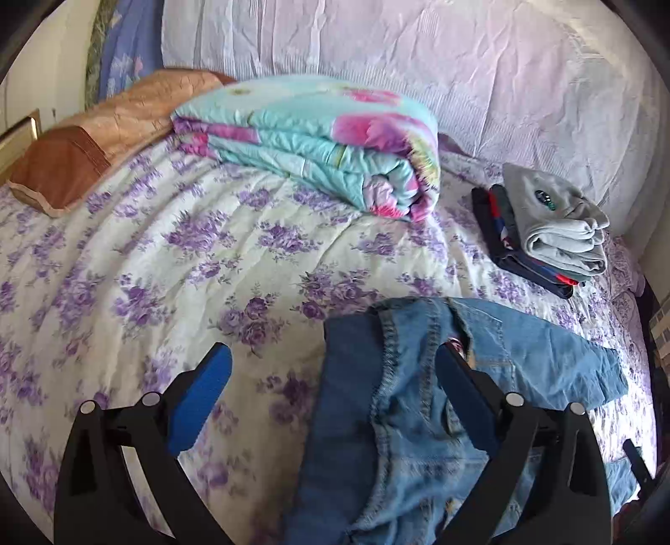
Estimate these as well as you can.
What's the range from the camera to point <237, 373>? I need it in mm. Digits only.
165

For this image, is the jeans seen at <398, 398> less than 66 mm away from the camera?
no

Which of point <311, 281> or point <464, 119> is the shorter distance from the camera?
point <311, 281>

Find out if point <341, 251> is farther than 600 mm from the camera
no

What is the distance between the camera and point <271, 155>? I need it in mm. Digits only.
325

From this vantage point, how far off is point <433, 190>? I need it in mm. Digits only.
303

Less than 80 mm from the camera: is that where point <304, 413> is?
no

